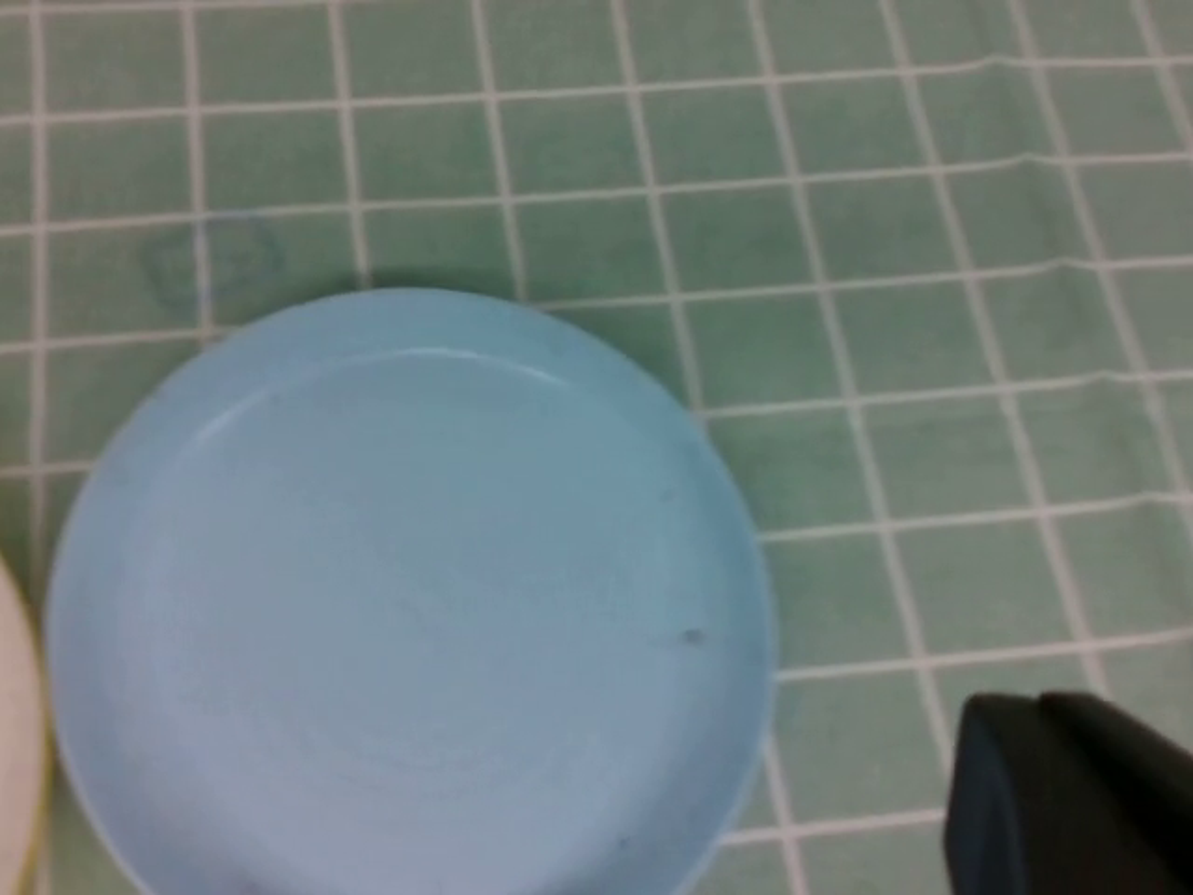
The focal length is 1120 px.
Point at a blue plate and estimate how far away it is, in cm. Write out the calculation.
Location: (401, 605)
Edge pixels: (49, 592), (768, 592)
Span in the image = 768 - 49 = 719 px
Real span ≈ 19.7 cm
Depth = focal length * real span / span in the image = 1120 * 19.7 / 719 = 30.7 cm
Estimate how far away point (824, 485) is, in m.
0.353
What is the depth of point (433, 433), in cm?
34.5
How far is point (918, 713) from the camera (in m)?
0.325
